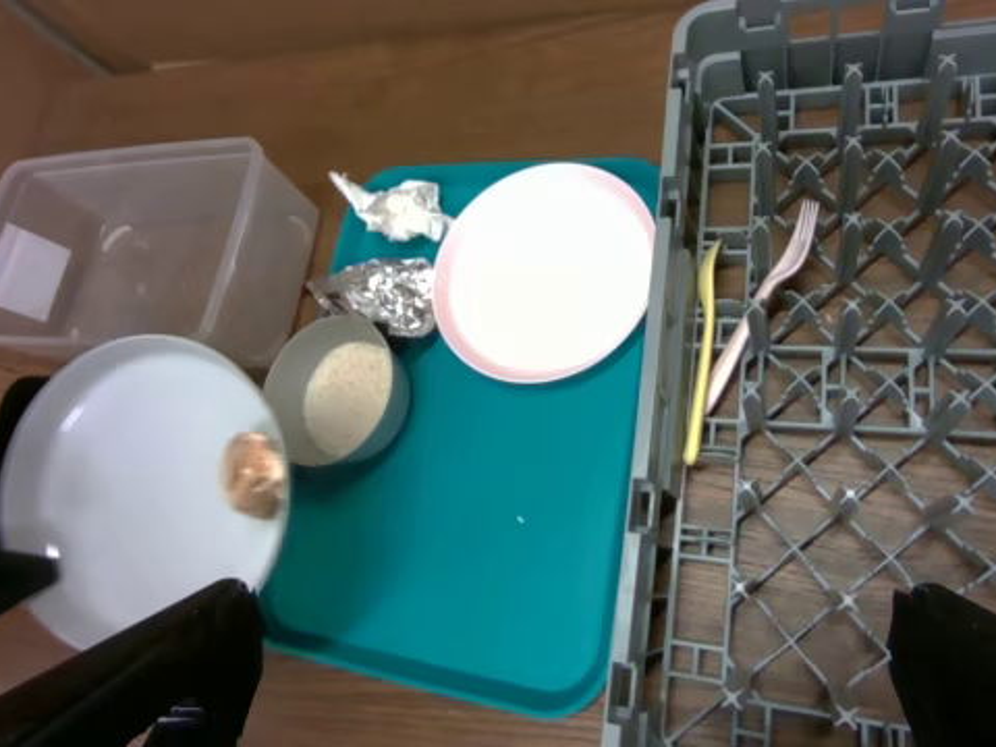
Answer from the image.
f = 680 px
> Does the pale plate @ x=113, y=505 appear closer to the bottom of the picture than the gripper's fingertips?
no
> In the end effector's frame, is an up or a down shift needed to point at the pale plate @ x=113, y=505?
down
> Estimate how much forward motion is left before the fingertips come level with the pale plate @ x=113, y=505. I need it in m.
roughly 0.268 meters
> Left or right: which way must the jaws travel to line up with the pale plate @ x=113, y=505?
left
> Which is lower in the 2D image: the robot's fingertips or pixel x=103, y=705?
pixel x=103, y=705
